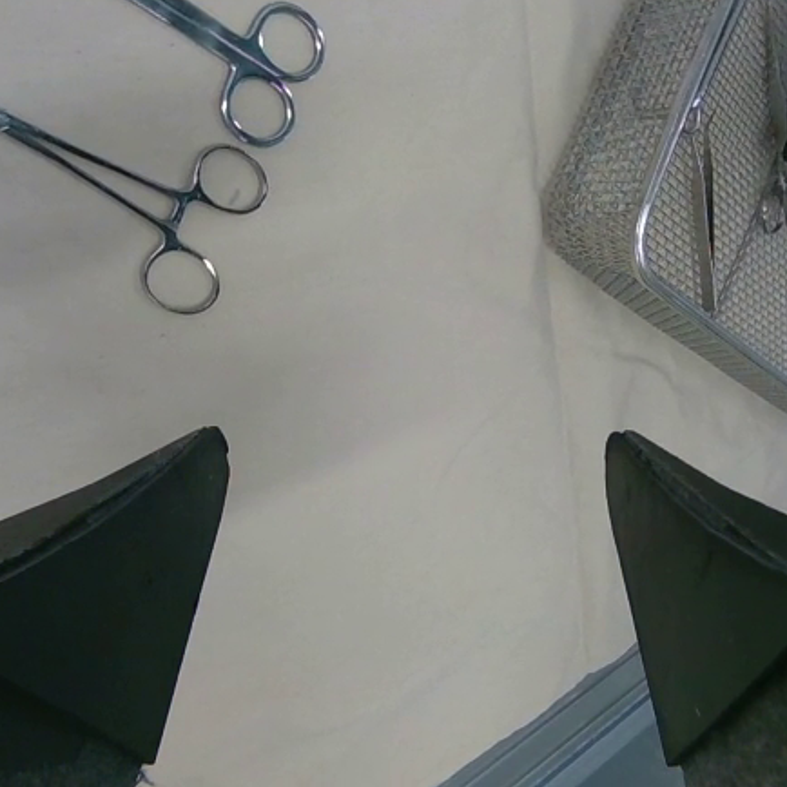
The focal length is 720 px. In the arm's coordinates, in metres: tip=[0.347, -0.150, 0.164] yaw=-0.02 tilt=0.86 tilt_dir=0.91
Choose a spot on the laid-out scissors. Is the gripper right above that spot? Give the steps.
Laid-out scissors: pixel (165, 4)
Where the gripper would land: (208, 331)
Gap right in the image ≈ -0.008 m
Gap up in the image ≈ 0.111 m
Image right, in the arm's axes = (cos(yaw), sin(yaw)) = (cos(-0.02), sin(-0.02)) = (1.000, -0.020)
Image up, in the arm's axes = (-sin(yaw), cos(yaw)) = (0.020, 1.000)
Move = gap right × image right + gap up × image up = -0.008 × (1.000, -0.020) + 0.111 × (0.020, 1.000) = (-0.006, 0.111) m
Target = tip + move = (0.347, -0.150) + (-0.006, 0.111) = (0.341, -0.039) m
Distance to move = √((-0.006)² + 0.111²) = 0.111 m
Lined up (within 0.02 m)? 0.111 ≥ 0.02, so no
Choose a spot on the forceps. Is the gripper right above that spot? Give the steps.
Forceps: pixel (66, 151)
Where the gripper would land: (208, 331)
Gap right in the image ≈ -0.042 m
Gap up in the image ≈ 0.063 m
Image right, in the arm's axes = (cos(yaw), sin(yaw)) = (cos(-0.02), sin(-0.02)) = (1.000, -0.020)
Image up, in the arm's axes = (-sin(yaw), cos(yaw)) = (0.020, 1.000)
Move = gap right × image right + gap up × image up = -0.042 × (1.000, -0.020) + 0.063 × (0.020, 1.000) = (-0.041, 0.064) m
Target = tip + move = (0.347, -0.150) + (-0.041, 0.064) = (0.306, -0.086) m
Distance to move = √((-0.041)² + 0.064²) = 0.076 m
Lined up (within 0.02 m)? 0.076 ≥ 0.02, so no
